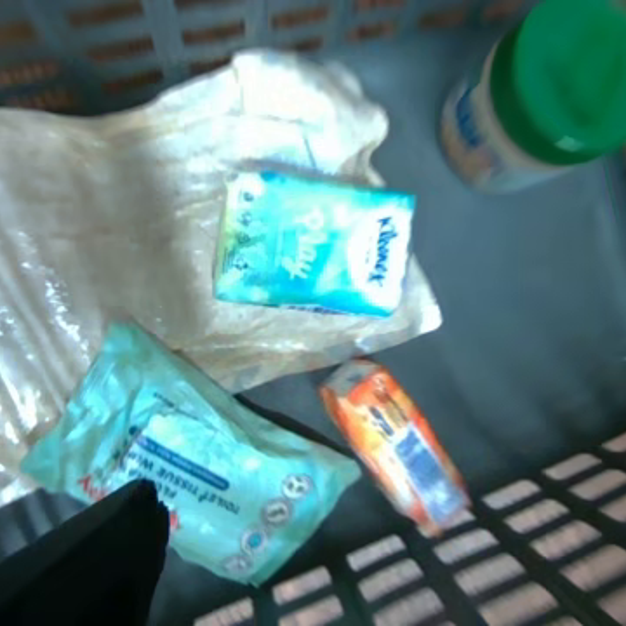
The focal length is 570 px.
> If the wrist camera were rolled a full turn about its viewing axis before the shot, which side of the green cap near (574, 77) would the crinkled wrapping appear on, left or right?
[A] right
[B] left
B
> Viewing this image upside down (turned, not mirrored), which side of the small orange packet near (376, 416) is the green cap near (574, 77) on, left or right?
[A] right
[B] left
B
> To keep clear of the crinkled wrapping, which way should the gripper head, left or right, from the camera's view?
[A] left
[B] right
B
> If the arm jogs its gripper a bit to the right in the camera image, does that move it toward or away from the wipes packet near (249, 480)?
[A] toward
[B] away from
B
